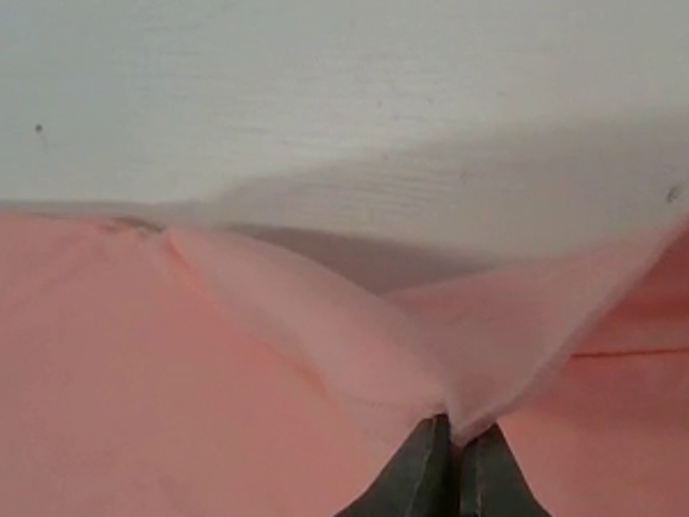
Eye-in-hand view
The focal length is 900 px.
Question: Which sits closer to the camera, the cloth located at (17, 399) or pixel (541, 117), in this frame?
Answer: Pixel (541, 117)

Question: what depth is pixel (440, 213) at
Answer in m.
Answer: 0.285 m

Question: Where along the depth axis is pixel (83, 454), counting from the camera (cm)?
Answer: 40.2 cm

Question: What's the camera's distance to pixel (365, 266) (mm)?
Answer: 303 mm

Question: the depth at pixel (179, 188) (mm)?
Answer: 351 mm

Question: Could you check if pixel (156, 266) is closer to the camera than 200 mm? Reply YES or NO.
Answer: NO

